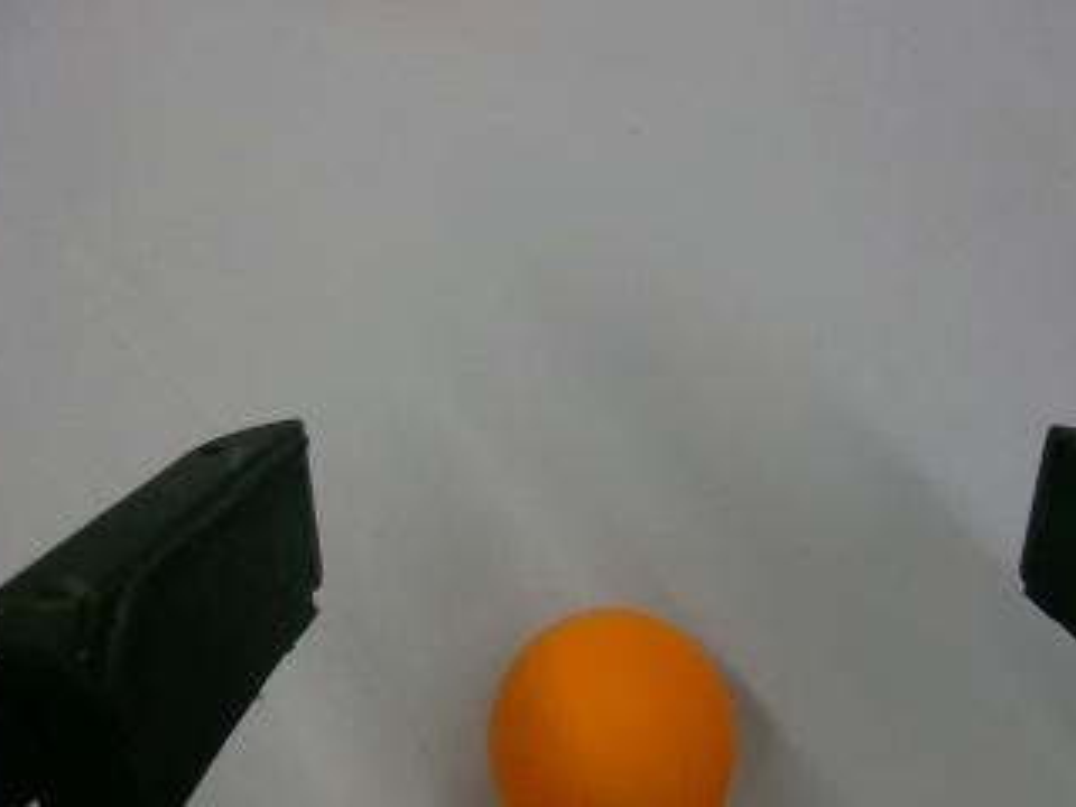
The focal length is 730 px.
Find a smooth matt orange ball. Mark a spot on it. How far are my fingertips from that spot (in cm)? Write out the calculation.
Where the fingertips would meet: at (665, 444), depth ≈ 11.2 cm
Smooth matt orange ball: at (613, 711), depth ≈ 10.6 cm
Ahead = object depth - fingertip depth = 10.6 - 11.2 = -0.6 cm
Right of the fingertips ≈ -0.8 cm
Down from the fingertips ≈ 3.8 cm
Straight-line distance = √(ahead² + right² + down²) = √((-0.6)² + (-0.8)² + 3.8²) = 3.9 cm
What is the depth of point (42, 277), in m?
0.177
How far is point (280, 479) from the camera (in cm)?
7.8
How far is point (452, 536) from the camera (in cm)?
15.3
